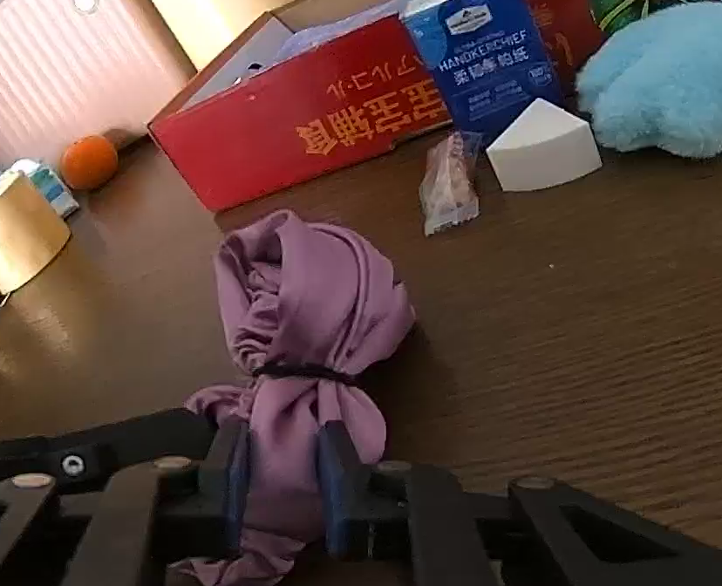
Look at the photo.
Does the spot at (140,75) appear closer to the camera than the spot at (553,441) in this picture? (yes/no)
No.
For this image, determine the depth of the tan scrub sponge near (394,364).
I don't see a tan scrub sponge.
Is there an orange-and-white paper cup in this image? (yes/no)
No.
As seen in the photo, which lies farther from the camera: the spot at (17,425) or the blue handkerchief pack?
It's the spot at (17,425).
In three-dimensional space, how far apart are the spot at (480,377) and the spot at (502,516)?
~10.9 centimetres
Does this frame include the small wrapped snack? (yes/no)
Yes.
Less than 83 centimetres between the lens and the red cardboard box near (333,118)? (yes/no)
Yes.
